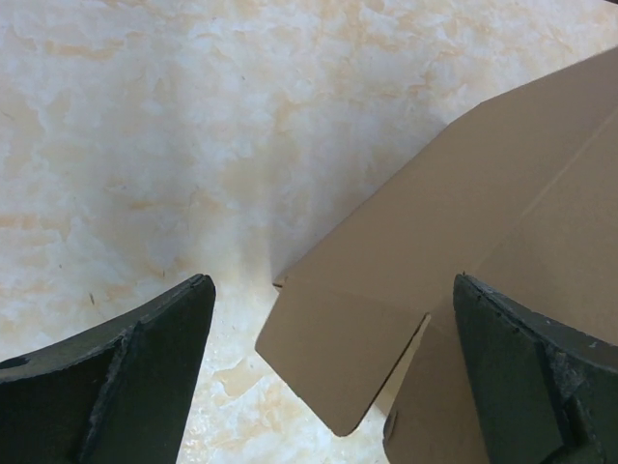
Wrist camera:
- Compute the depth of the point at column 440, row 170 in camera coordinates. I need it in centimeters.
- approx. 30.4 centimetres
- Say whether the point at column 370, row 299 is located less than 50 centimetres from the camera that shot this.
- yes
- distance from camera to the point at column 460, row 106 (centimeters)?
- approx. 45.9 centimetres
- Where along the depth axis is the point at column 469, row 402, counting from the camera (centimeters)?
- approx. 13.1 centimetres
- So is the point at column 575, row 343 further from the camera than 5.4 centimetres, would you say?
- yes
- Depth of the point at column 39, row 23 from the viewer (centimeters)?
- approx. 33.9 centimetres
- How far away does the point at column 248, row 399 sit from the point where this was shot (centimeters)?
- approx. 36.8 centimetres
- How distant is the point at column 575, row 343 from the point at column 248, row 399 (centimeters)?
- approx. 32.8 centimetres
